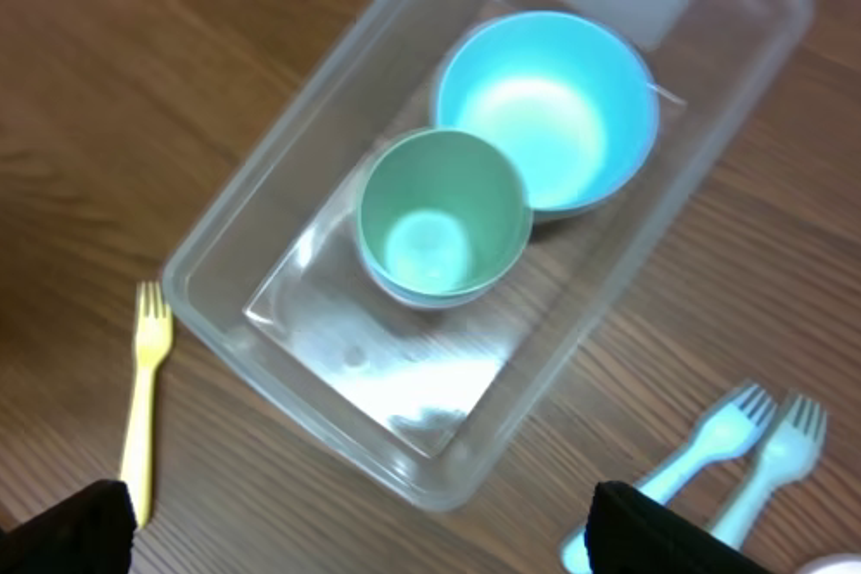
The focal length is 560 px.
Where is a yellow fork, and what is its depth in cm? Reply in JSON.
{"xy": [154, 334], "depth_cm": 37.9}
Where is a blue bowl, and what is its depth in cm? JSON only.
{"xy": [547, 89], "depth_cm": 35.8}
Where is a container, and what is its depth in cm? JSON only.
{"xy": [412, 386], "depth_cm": 35.8}
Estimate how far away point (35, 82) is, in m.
0.429
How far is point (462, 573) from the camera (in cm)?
33.5
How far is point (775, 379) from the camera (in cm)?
33.5
